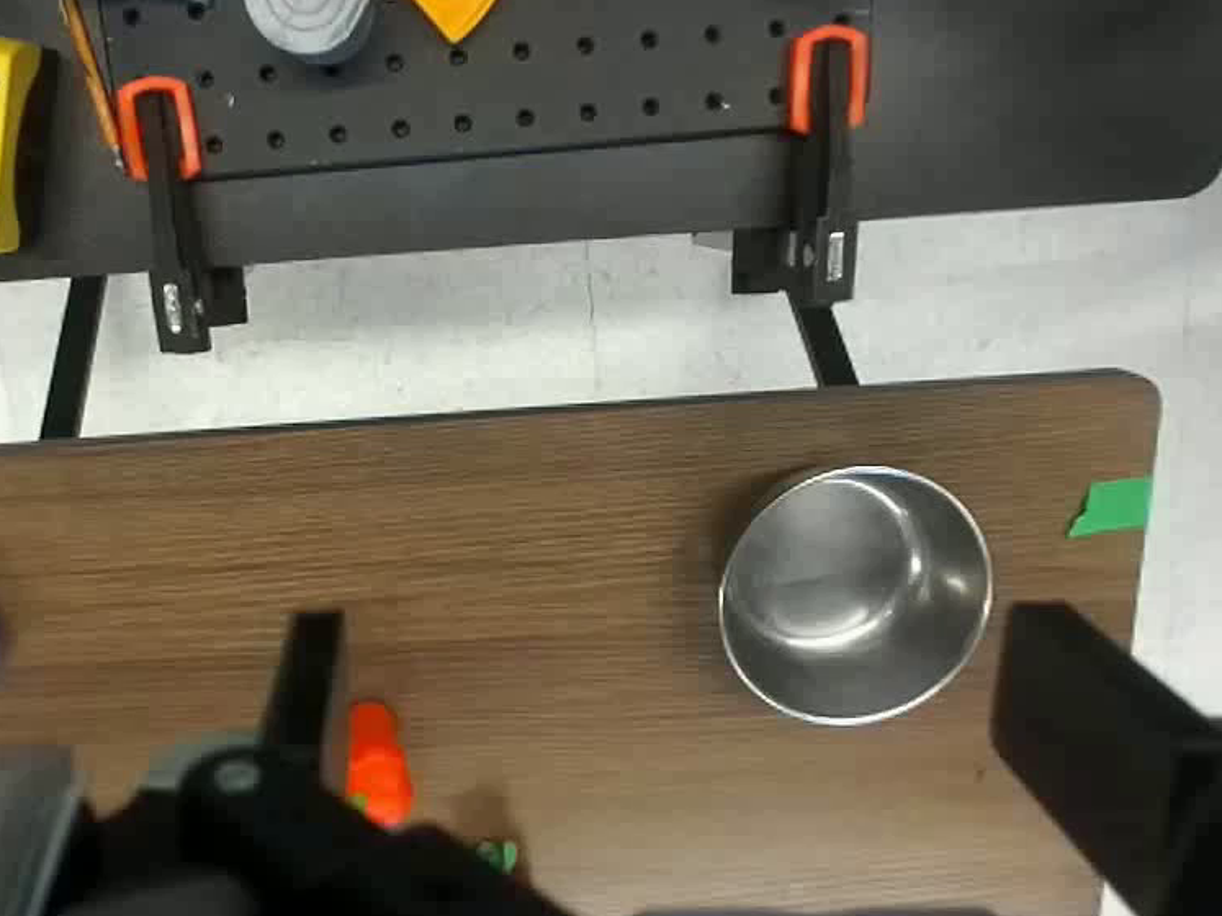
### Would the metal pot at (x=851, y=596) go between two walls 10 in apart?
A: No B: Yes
B

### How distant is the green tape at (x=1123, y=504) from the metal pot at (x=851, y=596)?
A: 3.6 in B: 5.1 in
B

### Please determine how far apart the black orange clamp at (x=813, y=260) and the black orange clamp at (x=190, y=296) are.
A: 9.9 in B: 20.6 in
A

